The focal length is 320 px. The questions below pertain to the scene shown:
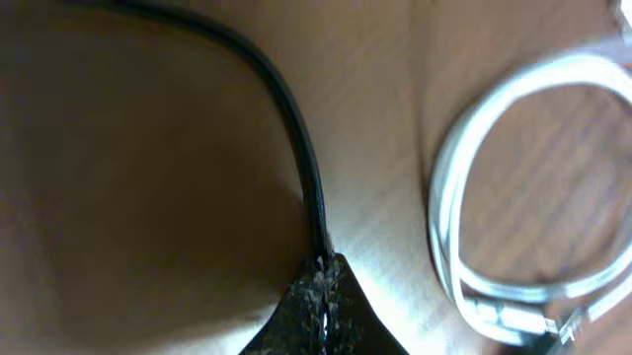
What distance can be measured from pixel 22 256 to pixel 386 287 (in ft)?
0.34

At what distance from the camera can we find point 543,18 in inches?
4.14

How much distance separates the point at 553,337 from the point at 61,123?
17.5 centimetres

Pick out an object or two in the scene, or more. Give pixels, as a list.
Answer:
- black cable (286, 108)
- white cable (449, 206)

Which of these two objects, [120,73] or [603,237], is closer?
[120,73]

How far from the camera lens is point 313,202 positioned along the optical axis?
3.75 inches

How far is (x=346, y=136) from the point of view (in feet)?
0.31

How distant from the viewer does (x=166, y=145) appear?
0.08 metres

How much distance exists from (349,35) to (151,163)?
6.4 centimetres

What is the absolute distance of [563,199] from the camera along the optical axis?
11.9cm

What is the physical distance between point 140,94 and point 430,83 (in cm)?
8.2

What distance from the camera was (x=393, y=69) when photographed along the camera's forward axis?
0.10 metres

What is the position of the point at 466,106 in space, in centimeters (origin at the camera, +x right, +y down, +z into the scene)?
(5.0, -2.3, 10.3)

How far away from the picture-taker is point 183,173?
0.281 feet

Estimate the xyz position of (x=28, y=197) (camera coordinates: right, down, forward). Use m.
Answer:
(-0.070, 0.005, 0.078)

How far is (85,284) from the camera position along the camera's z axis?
8.4 cm

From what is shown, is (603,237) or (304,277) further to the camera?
(603,237)

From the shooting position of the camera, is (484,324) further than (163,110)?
Yes
